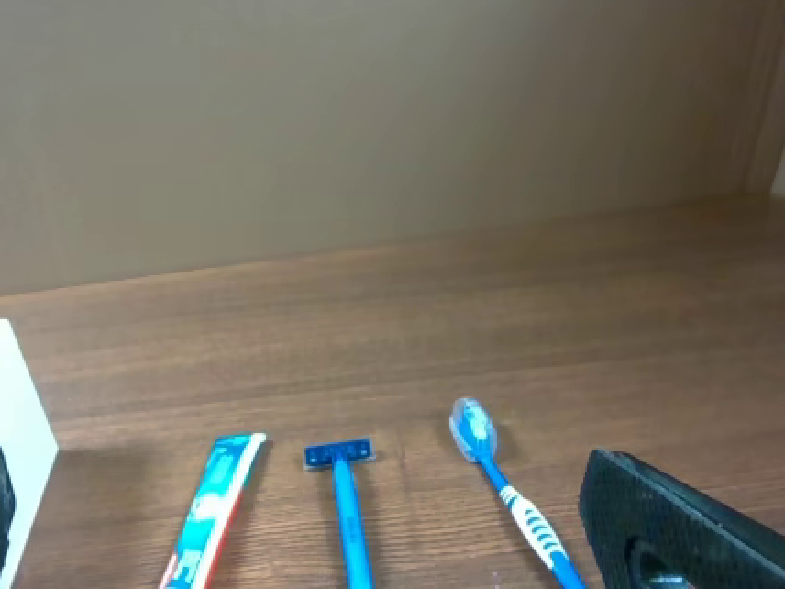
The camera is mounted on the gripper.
1. From the camera's view, to catch the blue toothbrush @ (474, 432) before it topples sideways into the blue razor @ (336, 454), put the support on its right or left side?
left
2. An arrow drawn on the photo from the blue toothbrush @ (474, 432) to the toothpaste tube @ (233, 450) points which way horizontally, right or left?
left
3. Suppose a toy car drives from the toothpaste tube @ (233, 450) straight to the photo's right side. Does it have to cross the middle of the photo?
yes
